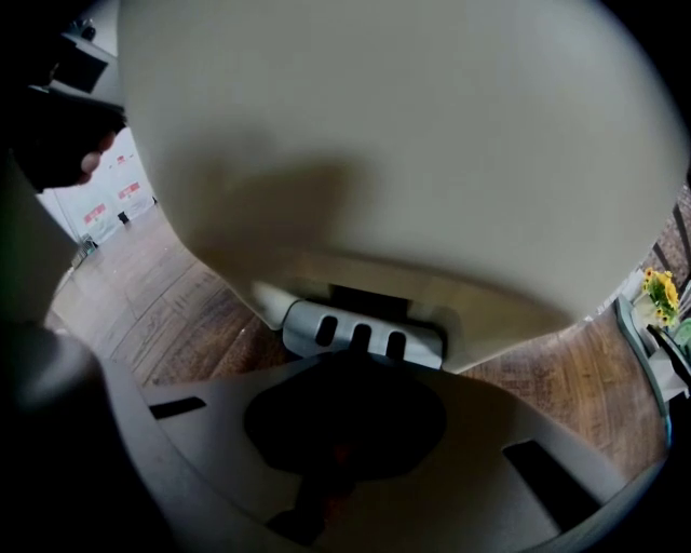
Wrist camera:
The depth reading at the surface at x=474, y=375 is 9.4 cm.
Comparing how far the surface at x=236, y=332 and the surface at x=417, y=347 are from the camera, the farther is the surface at x=236, y=332.
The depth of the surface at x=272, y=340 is 12.3 cm.
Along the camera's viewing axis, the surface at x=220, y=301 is 15.0 cm out.
